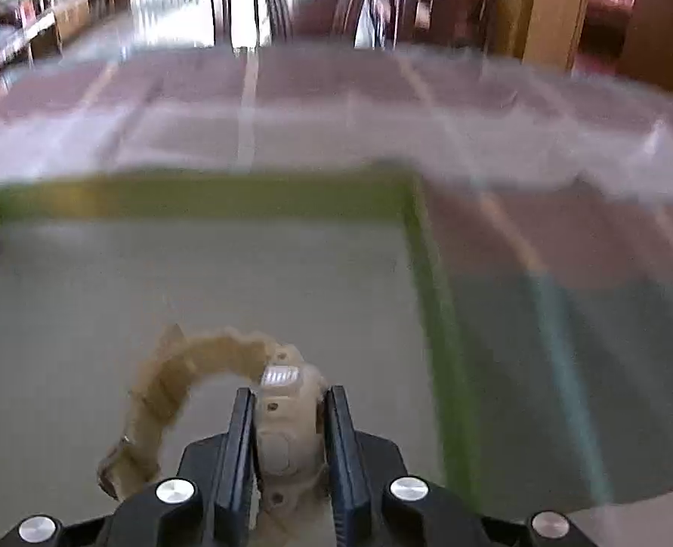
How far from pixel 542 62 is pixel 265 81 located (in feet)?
6.345

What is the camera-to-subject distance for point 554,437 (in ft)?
0.729

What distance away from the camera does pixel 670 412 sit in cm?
23.0

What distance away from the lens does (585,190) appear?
15.05 inches

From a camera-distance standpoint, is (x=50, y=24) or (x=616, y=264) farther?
(x=50, y=24)

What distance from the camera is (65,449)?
0.636 ft

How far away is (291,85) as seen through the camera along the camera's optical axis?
20.19 inches

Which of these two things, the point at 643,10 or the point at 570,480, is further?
the point at 643,10

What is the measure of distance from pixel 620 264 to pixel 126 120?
1.617 feet

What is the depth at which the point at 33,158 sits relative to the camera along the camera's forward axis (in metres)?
0.395

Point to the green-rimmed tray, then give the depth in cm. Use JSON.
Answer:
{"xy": [440, 322], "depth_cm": 19.4}

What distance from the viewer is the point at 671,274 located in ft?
1.051

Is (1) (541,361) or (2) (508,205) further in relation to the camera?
(2) (508,205)

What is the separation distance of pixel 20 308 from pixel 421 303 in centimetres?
25.2

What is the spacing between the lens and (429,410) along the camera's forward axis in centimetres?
20.5

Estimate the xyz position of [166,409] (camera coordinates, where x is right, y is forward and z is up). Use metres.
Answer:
(-0.054, 0.137, -0.043)

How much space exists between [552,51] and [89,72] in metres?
2.059

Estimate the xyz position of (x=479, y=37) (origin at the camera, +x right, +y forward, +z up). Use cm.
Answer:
(81.3, 226.1, 130.1)
